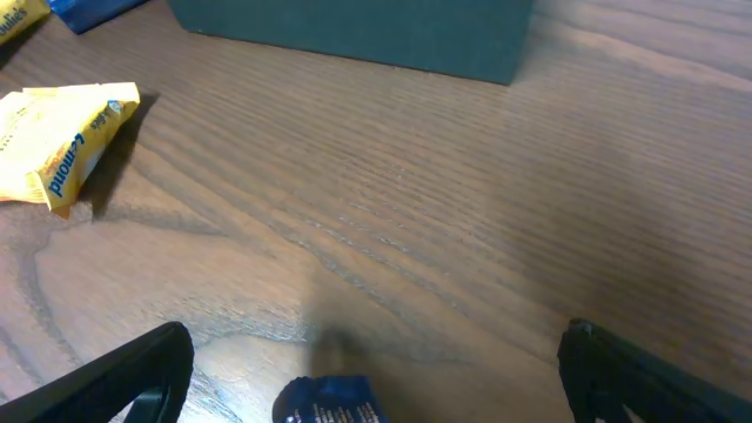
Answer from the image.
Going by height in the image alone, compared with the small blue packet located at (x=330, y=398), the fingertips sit higher.
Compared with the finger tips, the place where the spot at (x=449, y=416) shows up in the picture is lower.
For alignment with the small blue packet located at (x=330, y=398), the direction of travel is left.
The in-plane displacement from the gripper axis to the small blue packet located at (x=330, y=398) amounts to 0.013 meters to the left and 0.032 meters down.
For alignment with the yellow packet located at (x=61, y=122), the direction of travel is left.
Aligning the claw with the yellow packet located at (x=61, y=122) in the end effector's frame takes 0.145 meters to the left and 0.035 meters up.
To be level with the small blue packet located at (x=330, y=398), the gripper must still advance 0.012 meters.
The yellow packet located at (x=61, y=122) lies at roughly 0.175 meters from the camera.
